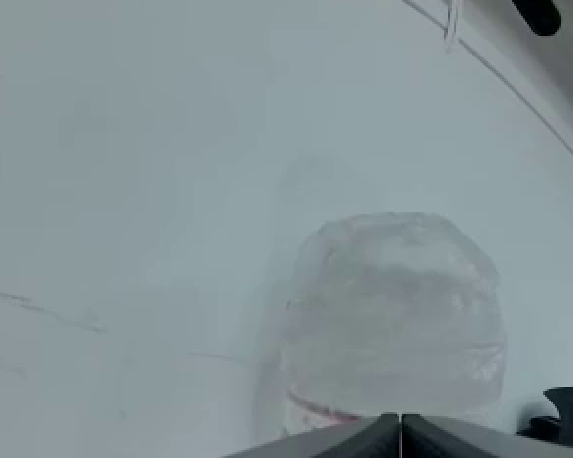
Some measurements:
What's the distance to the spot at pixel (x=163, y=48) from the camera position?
0.474 m
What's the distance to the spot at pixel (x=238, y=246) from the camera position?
0.442 m
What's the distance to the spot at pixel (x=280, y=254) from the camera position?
0.455 m
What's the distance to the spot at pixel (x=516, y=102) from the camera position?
0.803 m
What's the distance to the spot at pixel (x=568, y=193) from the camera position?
0.832 m
